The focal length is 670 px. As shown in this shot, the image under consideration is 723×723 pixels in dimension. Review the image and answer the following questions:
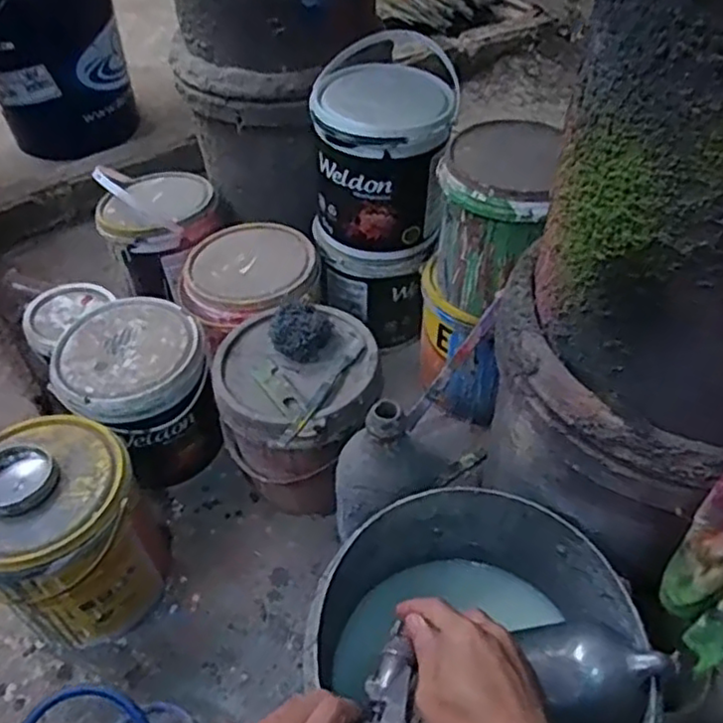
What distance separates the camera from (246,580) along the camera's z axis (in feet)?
2.68

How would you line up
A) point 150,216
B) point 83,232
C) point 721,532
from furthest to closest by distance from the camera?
1. point 83,232
2. point 150,216
3. point 721,532

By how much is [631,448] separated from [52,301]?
0.83 meters

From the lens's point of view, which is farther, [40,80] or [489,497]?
[40,80]

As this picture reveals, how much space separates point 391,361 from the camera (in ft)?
3.46

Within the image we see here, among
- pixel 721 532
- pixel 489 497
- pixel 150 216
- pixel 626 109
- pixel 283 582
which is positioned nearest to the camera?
pixel 626 109

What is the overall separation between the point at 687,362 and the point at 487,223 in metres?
0.34

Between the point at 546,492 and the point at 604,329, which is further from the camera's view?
the point at 546,492

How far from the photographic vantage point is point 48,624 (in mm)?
725

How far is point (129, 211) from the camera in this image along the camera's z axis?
1.01 meters

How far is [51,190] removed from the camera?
1.32m

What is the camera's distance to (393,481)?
0.61 m

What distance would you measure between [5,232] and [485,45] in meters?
1.24

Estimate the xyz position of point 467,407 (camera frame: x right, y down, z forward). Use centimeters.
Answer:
(15.0, 6.5, 94.8)

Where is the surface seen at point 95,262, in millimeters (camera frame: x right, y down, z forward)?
(-525, -195, 1322)

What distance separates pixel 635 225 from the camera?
39.5 cm

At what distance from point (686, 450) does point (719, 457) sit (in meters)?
0.02

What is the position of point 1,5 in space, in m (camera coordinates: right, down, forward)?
(-0.664, -0.657, 1.234)

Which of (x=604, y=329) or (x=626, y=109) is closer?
(x=626, y=109)

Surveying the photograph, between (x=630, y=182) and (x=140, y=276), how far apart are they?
2.689 feet

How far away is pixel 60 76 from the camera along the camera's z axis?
1352 mm

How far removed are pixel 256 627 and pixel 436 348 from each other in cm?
41.3

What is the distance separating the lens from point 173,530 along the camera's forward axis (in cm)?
86.9
